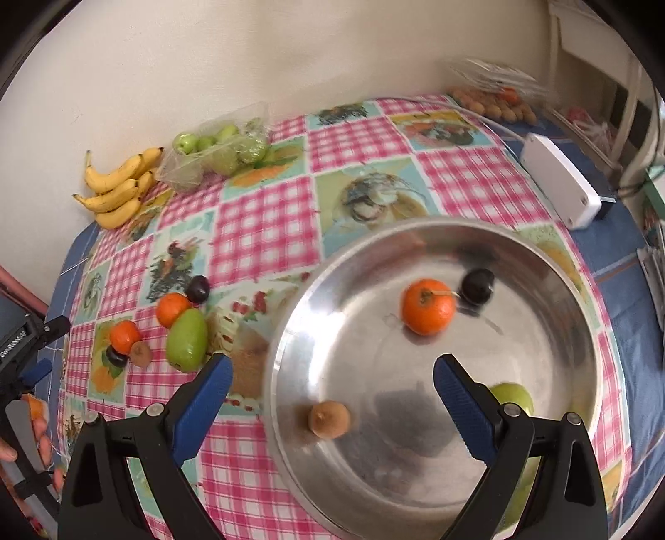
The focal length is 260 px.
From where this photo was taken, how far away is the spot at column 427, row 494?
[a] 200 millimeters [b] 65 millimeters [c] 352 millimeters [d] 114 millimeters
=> [d] 114 millimeters
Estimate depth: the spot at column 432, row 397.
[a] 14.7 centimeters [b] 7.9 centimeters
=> [a] 14.7 centimeters
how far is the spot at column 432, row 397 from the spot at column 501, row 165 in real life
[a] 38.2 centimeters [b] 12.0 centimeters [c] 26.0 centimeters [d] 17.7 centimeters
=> [c] 26.0 centimeters
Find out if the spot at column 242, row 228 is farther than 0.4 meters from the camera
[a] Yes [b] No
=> [b] No
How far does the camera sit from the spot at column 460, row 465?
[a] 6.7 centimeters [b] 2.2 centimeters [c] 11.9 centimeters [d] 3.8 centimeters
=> [c] 11.9 centimeters
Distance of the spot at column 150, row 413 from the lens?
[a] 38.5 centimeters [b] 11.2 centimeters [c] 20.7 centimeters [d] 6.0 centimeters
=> [d] 6.0 centimeters
